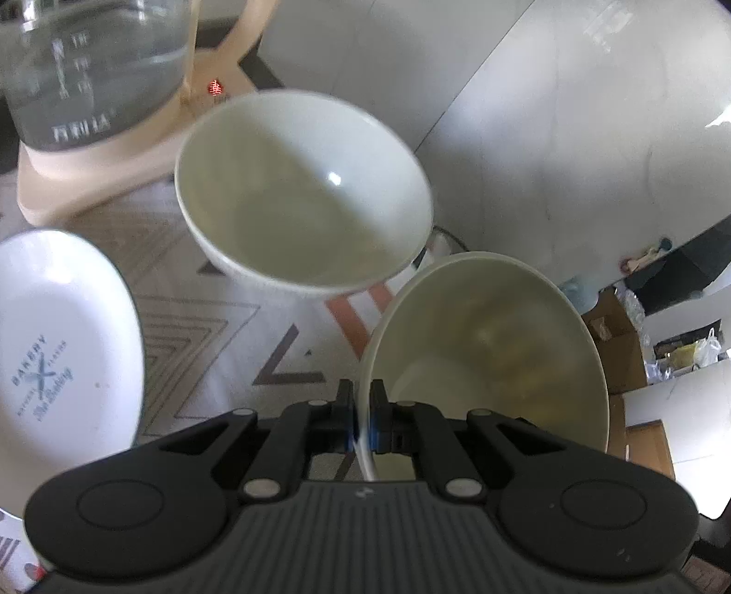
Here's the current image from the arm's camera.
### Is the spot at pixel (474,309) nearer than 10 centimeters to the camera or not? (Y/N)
N

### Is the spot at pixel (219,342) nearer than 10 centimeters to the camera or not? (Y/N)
N

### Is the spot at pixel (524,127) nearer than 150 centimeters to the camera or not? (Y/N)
Y

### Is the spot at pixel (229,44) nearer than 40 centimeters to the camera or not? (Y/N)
Y

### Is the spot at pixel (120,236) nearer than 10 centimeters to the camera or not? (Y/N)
N

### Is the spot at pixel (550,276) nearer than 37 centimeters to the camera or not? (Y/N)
N

